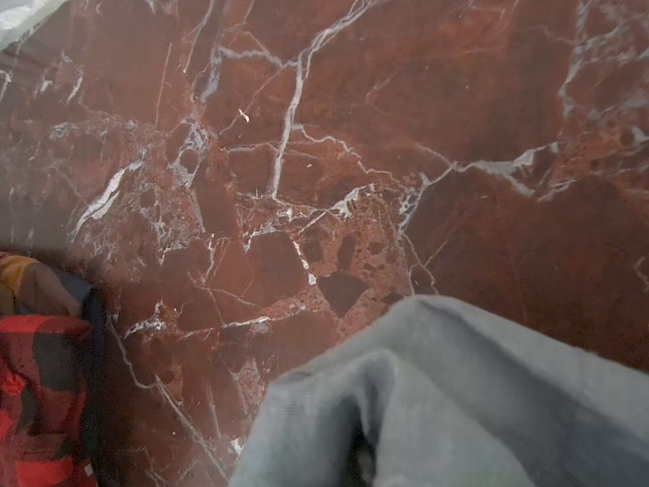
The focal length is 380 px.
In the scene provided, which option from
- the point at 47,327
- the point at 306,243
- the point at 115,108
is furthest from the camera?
the point at 115,108

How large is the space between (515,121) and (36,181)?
45.7 cm

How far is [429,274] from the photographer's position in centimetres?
18.5

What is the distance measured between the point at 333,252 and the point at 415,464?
0.133m

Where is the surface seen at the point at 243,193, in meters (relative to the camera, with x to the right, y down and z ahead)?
(-0.051, -0.031, 0.259)

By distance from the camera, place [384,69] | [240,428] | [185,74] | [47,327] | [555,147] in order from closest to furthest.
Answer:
[555,147], [384,69], [240,428], [185,74], [47,327]

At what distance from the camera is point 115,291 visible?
0.343 metres

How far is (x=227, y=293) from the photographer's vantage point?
268 mm

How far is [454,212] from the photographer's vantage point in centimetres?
17.8

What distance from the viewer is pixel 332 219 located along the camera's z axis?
0.219 m

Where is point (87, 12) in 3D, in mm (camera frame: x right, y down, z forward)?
(-210, -196, 372)

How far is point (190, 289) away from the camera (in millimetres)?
290

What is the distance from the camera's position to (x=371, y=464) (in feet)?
0.269

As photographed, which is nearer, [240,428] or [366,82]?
[366,82]

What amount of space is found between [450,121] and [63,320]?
1.038 feet

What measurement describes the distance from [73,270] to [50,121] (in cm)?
14.2

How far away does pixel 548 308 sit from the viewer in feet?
0.505

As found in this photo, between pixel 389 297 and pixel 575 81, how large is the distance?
125 mm

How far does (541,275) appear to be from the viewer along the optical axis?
155 mm

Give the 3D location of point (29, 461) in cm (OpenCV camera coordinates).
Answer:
(-18.9, 13.2, 28.0)

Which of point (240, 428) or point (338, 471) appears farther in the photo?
point (240, 428)

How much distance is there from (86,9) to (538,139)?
1.328 ft

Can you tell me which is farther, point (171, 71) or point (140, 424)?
point (140, 424)
